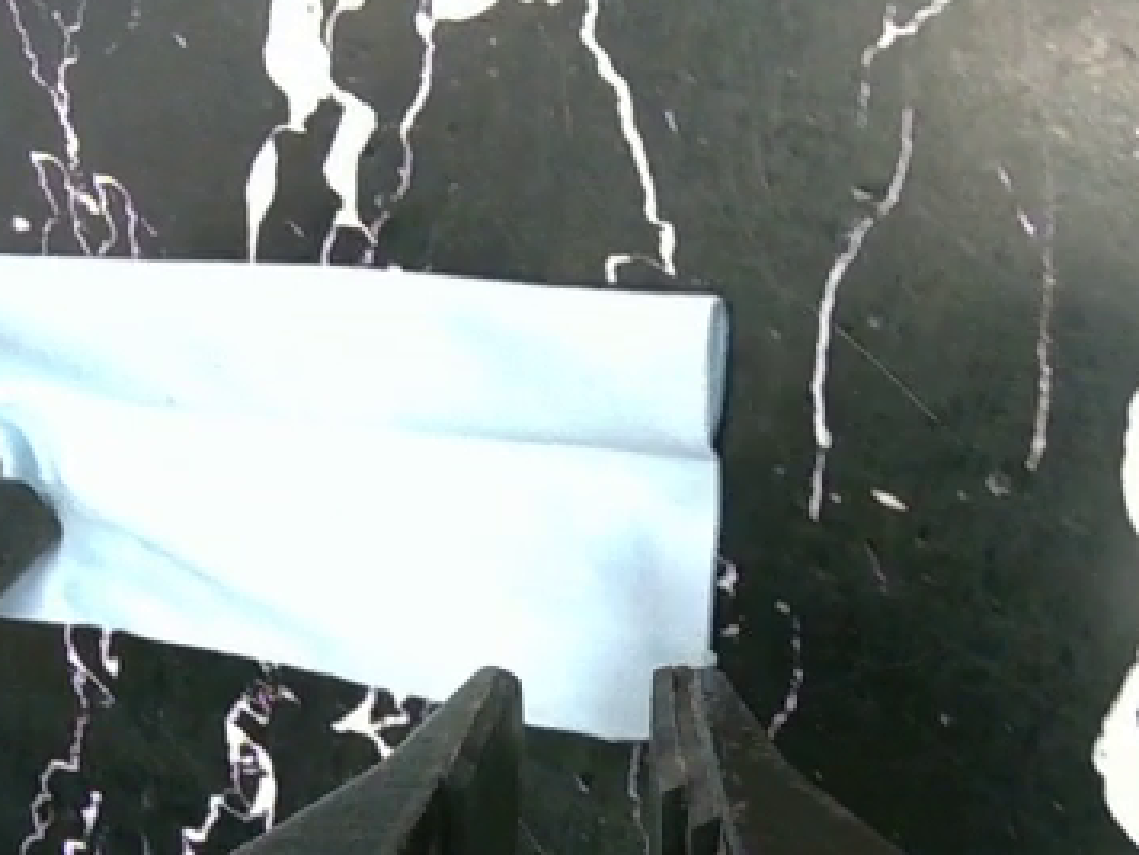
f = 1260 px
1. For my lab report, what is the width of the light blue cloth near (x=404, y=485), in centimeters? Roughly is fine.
About 6 centimeters
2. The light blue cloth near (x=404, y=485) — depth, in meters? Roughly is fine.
About 0.19 meters
